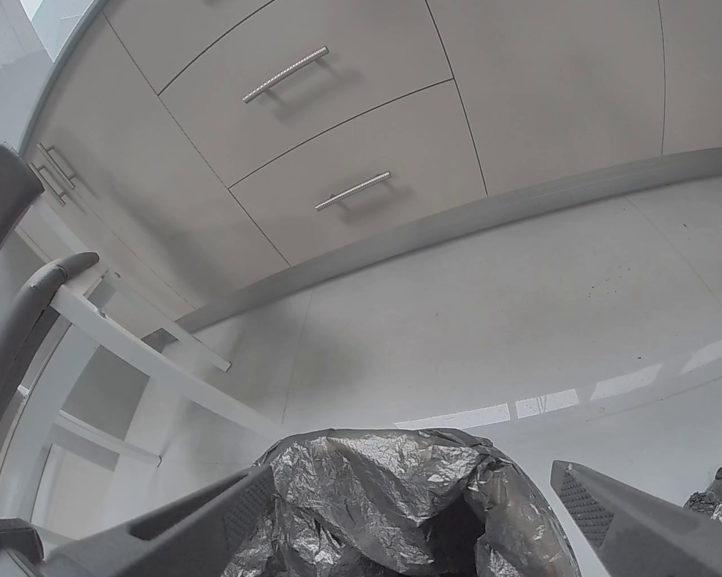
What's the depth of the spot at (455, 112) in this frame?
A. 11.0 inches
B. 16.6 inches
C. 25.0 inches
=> B.
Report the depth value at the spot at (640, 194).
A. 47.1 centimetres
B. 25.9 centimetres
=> A.
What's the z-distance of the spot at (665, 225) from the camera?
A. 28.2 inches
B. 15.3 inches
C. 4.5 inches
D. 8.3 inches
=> B.
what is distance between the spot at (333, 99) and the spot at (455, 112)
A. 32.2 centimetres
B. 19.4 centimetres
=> B.
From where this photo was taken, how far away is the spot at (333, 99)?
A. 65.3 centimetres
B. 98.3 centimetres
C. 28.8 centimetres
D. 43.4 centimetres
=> D.
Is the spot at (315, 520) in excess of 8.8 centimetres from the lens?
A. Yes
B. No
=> A.
